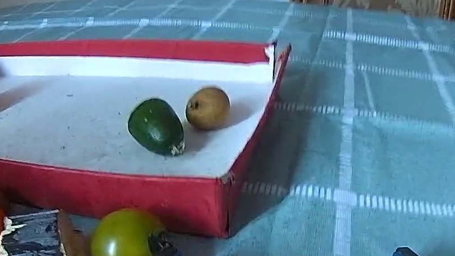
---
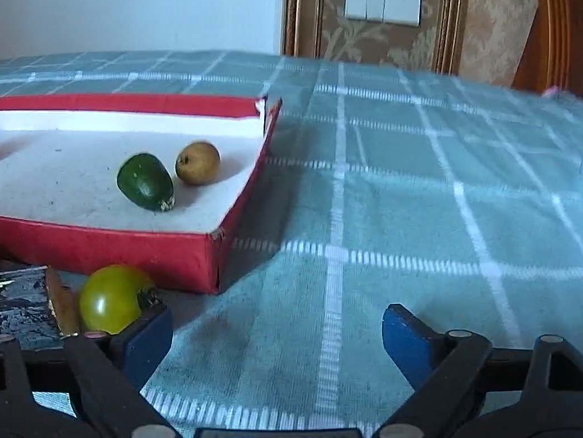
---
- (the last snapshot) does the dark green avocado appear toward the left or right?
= left
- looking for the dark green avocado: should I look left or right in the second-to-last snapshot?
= left
